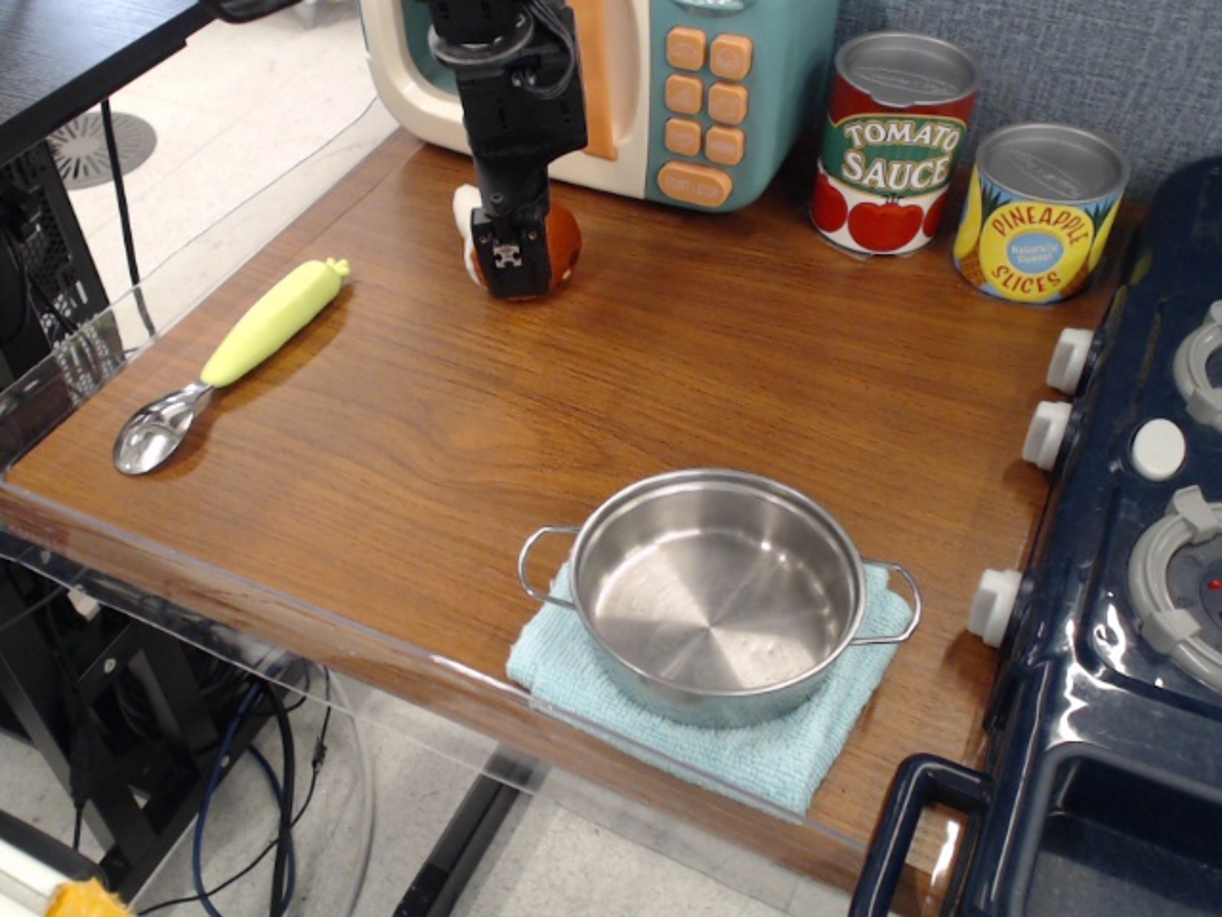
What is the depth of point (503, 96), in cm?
44.7
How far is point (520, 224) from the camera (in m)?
0.462
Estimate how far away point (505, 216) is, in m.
0.451
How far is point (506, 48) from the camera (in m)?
0.430
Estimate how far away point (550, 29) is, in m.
0.438
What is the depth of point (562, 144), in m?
0.465
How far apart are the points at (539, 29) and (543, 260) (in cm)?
9.0
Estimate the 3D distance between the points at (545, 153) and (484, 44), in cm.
4.9
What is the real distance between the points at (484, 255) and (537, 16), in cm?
9.4
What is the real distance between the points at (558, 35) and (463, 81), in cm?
4.0
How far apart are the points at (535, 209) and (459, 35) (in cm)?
7.2
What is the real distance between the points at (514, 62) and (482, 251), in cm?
7.6
